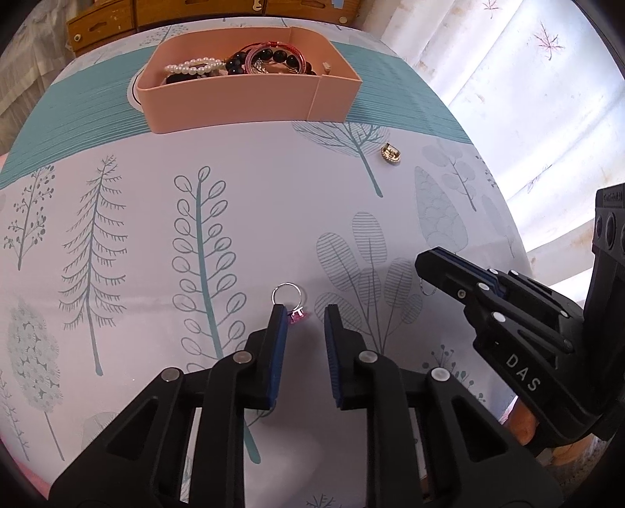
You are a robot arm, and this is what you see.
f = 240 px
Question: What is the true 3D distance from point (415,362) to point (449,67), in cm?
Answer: 58.5 centimetres

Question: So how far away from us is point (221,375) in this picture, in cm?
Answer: 6.5 centimetres

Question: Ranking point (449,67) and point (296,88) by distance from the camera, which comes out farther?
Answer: point (449,67)

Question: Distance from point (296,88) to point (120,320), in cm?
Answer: 20.0 centimetres

